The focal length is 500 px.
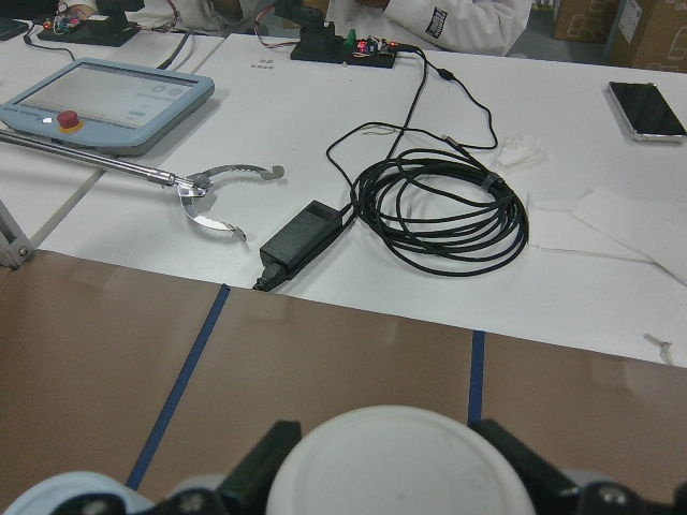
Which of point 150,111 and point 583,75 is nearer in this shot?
point 150,111

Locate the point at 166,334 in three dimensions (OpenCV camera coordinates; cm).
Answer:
(-16.1, 6.9, 44.8)

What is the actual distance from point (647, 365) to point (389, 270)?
27.7 centimetres

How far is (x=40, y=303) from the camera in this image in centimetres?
47.5

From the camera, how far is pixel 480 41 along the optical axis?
114.0 centimetres

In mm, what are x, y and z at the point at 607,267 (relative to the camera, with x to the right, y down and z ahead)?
(306, 12, 584)

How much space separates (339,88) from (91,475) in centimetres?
77.9

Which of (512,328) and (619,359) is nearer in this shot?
(619,359)

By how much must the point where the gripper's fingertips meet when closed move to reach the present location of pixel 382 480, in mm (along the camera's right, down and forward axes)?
(-4, -9, -51)

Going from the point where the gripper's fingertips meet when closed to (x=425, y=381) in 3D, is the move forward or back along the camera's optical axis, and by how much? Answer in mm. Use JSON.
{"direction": "forward", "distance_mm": 250}

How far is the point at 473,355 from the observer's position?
1.392 ft

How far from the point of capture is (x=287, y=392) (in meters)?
0.408

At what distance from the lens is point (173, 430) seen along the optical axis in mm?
388

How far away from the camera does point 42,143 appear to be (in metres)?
0.728

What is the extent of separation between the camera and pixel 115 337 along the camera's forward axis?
44.7cm

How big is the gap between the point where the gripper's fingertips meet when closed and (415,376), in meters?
0.261

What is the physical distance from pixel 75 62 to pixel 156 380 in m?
0.744

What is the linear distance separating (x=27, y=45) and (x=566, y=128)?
1.056 m

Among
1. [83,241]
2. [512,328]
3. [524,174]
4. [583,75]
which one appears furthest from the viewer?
[583,75]

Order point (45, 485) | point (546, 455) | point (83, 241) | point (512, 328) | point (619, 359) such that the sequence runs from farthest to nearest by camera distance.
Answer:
1. point (83, 241)
2. point (512, 328)
3. point (619, 359)
4. point (546, 455)
5. point (45, 485)

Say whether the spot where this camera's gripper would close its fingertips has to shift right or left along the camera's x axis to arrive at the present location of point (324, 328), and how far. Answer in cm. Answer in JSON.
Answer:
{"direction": "left", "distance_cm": 3.1}

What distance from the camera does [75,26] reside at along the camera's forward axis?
1.040 m

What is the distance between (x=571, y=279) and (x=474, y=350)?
0.707 feet

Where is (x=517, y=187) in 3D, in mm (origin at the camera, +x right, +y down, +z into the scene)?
(236, -96, 684)

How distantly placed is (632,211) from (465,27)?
2.174 feet

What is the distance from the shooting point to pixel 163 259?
612 millimetres

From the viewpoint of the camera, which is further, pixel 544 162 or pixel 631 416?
pixel 544 162
